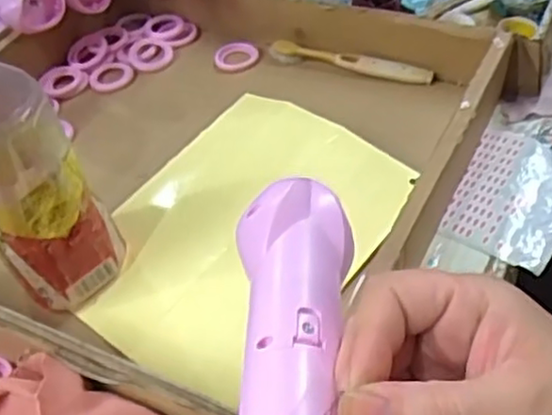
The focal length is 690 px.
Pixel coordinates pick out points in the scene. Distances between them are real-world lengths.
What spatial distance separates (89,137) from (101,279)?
15.7cm

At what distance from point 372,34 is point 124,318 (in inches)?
11.32

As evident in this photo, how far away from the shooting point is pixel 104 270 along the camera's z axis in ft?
1.419

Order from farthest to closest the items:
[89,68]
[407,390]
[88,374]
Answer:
1. [89,68]
2. [88,374]
3. [407,390]

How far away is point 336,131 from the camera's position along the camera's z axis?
48.1 cm

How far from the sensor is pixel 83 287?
426 millimetres

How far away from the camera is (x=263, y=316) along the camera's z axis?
0.821 ft

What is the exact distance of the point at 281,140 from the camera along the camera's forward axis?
0.487 meters

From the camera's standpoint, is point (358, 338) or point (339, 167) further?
point (339, 167)

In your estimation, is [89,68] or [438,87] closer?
[438,87]

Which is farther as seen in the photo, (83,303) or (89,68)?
(89,68)

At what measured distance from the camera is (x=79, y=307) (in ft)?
1.429

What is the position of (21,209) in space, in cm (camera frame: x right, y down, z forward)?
(-13.4, 0.1, 37.0)

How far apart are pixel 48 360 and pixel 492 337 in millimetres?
230

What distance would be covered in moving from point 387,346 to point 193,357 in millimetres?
203

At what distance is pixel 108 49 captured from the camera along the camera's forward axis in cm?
61.1

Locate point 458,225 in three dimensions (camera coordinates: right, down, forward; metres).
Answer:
(0.121, 0.012, 0.449)

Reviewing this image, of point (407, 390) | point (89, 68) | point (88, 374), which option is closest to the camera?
point (407, 390)

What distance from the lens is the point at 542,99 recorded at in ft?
1.686

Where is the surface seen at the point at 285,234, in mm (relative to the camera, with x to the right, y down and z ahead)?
(4, 11, 275)

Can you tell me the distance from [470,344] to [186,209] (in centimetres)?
27.3

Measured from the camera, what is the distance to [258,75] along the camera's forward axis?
22.46 inches

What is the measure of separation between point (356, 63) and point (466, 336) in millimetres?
365
